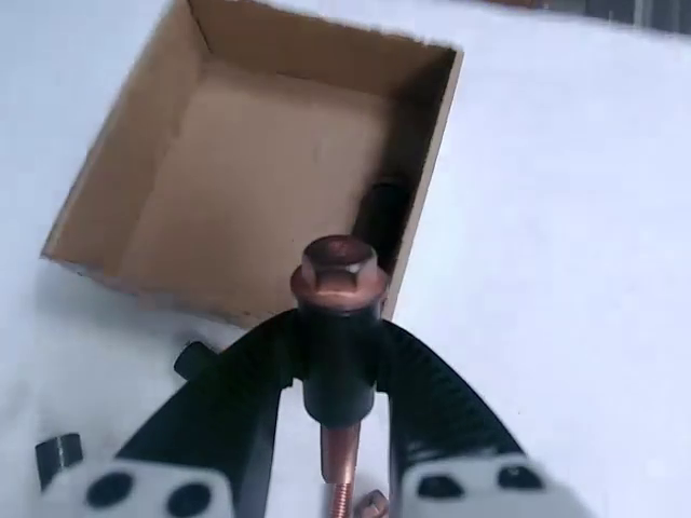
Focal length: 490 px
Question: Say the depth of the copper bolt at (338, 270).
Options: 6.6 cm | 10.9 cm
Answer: 10.9 cm

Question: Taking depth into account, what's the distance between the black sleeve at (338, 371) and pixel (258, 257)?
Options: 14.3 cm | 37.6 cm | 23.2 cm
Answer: 14.3 cm

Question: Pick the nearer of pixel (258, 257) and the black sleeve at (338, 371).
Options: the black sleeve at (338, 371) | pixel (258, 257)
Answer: the black sleeve at (338, 371)

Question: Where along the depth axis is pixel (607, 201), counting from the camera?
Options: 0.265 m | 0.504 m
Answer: 0.265 m

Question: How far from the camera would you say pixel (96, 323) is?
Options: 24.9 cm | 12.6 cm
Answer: 24.9 cm

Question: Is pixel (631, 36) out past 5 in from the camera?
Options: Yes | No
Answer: Yes

